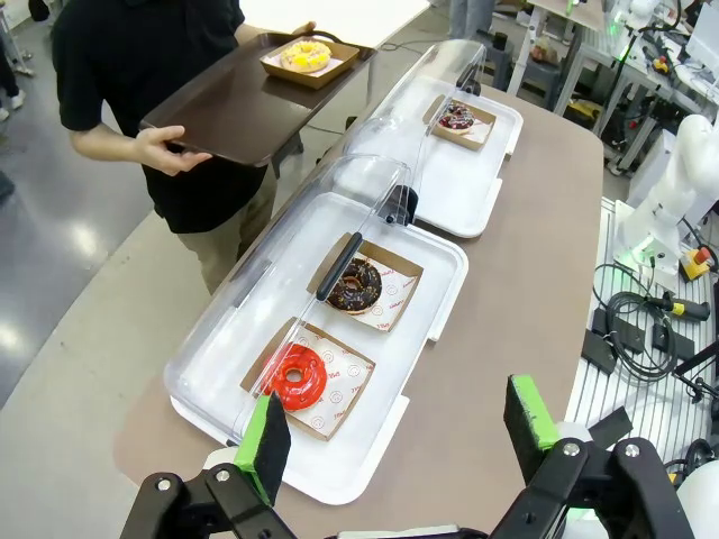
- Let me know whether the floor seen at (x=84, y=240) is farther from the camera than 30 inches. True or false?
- True.
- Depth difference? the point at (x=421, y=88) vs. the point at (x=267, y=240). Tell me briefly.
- It's 5.6 inches deeper.
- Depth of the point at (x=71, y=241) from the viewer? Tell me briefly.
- Looks like 67.7 inches.
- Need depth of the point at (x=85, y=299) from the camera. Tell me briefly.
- About 62.3 inches from the camera.
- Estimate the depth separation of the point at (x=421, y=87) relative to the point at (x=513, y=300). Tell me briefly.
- Around 4.3 inches, I think.
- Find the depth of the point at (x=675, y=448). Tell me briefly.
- The point at (x=675, y=448) sits about 28.0 inches away.
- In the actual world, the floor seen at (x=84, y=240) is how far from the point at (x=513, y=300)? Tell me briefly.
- Around 76.7 inches, point to point.
